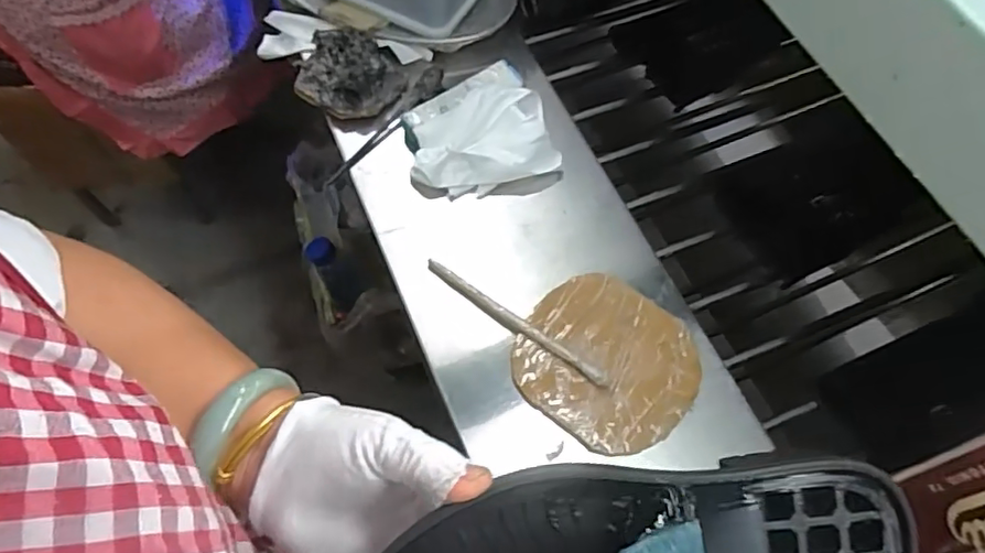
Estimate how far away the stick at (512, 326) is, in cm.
58.0
